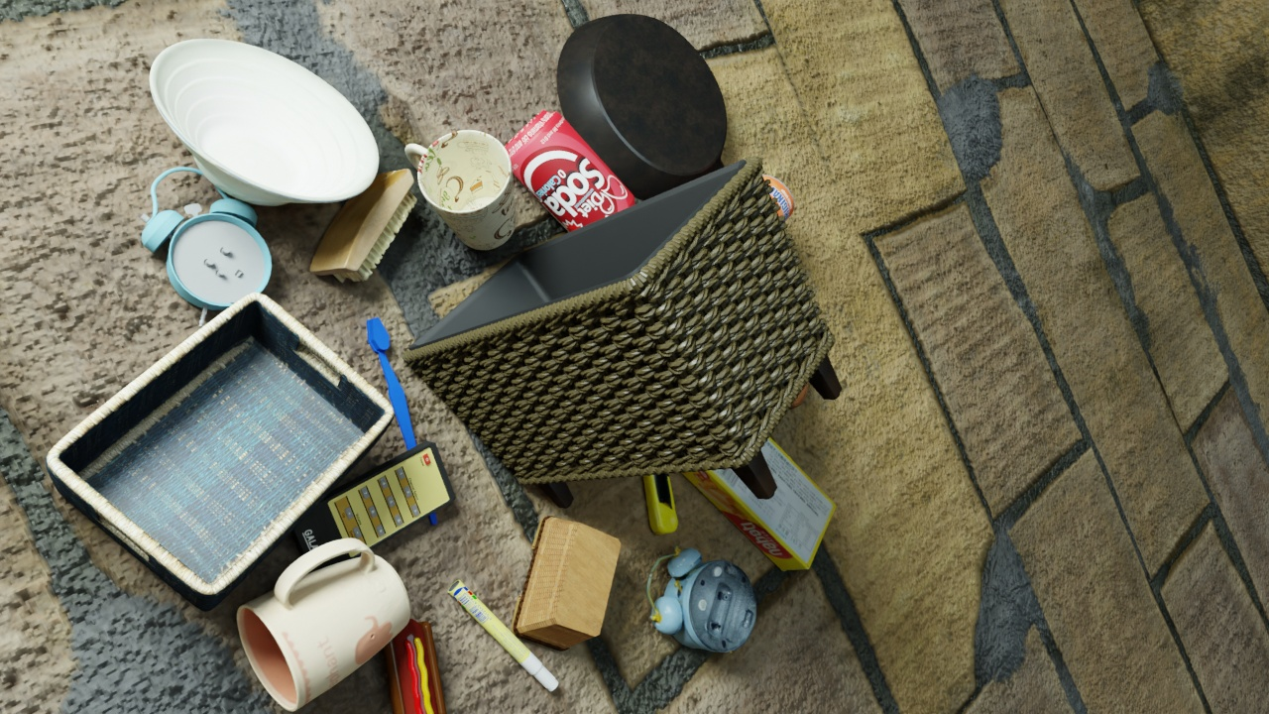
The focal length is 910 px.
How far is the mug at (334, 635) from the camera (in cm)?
67.1
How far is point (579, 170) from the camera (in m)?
0.88
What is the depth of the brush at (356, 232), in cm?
79.1
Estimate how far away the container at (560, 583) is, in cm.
81.8
